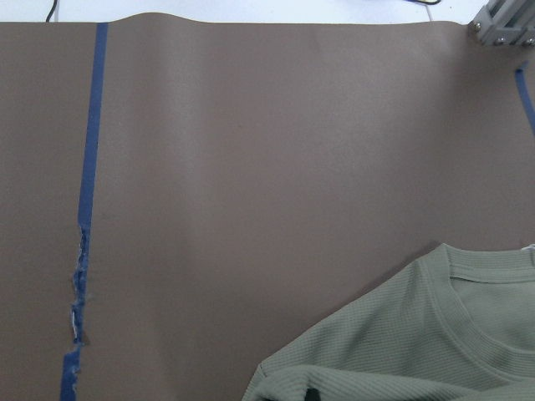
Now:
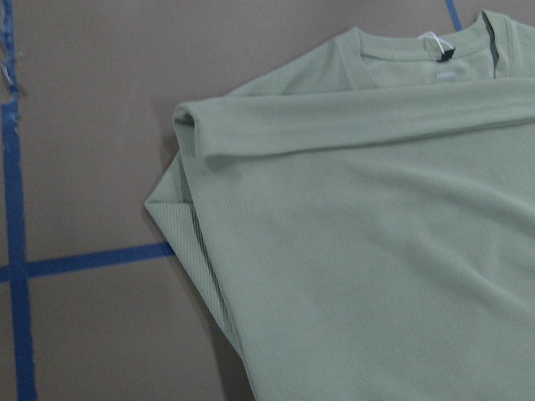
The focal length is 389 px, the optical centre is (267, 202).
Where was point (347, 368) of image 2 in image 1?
out of view
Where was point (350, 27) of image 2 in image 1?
[436, 244]
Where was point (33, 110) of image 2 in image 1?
[93, 361]
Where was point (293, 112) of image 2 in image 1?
[367, 359]
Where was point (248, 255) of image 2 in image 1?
out of view
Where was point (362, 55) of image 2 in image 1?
[452, 278]
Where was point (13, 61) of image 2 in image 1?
[82, 304]
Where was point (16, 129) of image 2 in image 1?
[74, 385]
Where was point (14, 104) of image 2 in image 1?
[77, 354]
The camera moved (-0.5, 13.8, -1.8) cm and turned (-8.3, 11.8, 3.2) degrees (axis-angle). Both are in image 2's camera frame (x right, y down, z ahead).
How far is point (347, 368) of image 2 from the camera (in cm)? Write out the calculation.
Same point in image 1: out of view, so can't triangulate
Depth ≈ 26.8 cm
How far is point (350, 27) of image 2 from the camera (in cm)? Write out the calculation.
Same point in image 1: (436, 244)
Lens distortion: small
With the camera's turn undone = (436, 244) rotated by (8.3, -11.8, -3.2) degrees = (347, 180)
Shift in y = 180 - 27 = 153 px
Pixels from centre = 180 - 202 = -22 px
Depth = (focal length · move down - pixels from centre · move ahead) / shift = (389 · 13.8 - (-22) · (-1.8)) / 153 = (5368.2 - 39.6) / 153 = 5328.6 / 153 = 34.8 cm
